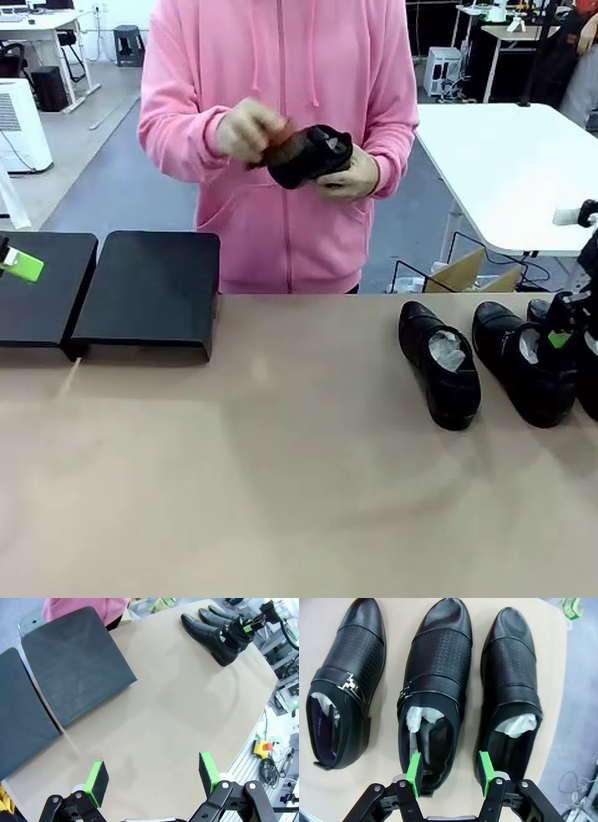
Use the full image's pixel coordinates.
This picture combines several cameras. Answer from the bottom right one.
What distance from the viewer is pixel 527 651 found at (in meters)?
0.210

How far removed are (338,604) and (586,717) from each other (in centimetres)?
175.1

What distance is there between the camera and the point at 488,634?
0.740 ft

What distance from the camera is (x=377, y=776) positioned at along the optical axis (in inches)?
10.97

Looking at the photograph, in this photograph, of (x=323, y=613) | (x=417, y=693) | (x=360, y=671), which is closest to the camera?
(x=417, y=693)

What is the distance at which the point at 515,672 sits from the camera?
18.5cm

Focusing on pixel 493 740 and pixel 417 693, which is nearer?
pixel 417 693

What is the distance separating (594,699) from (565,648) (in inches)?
57.00

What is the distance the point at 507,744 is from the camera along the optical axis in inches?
9.26

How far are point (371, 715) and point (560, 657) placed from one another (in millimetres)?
347

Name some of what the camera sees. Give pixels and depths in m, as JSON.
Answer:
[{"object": "tan table", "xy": [394, 626], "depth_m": 0.240}]

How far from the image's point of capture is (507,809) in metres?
0.294

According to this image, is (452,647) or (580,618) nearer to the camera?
(452,647)

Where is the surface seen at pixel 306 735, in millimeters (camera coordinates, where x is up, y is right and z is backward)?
(-46, -301, -266)

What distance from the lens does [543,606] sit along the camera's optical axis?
0.236 m

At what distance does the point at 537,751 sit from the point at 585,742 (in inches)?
57.70

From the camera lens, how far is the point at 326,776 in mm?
280

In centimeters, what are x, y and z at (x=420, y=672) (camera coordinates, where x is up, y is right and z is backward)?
(4.7, -3.2, -18.7)
